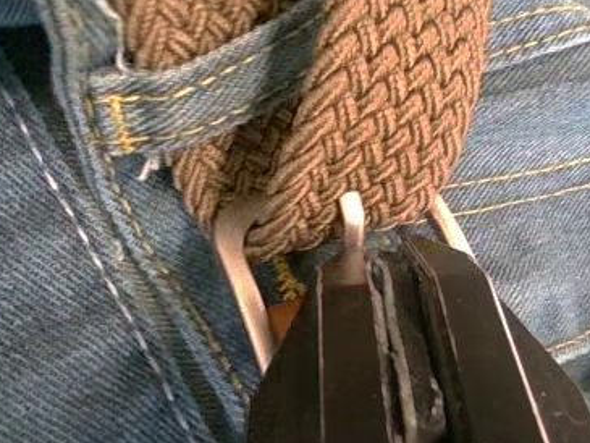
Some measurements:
In the real scene, the silver buckle at <244, 280> and the point at <165, 225> are separated by 17 millimeters, point to point.
Of the point at <458, 358> and the point at <202, 440>, the lower depth value goes to the point at <458, 358>.
Between the silver buckle at <244, 280> and the point at <522, 396>, the greater distance from the camera belongs to the silver buckle at <244, 280>.
Along the camera's viewing axis, the point at <346, 222> is 94 millimeters out.
The distance between the camera and the point at <463, 183> comes out to 124 millimeters.
The direct distance between the point at <458, 358> and the point at <143, 265> works out to 55 millimeters.
The range from the camera to the point at <165, 225> is 103 millimeters.
In this image, the depth of the point at <143, 265> is roughly 101 millimeters.
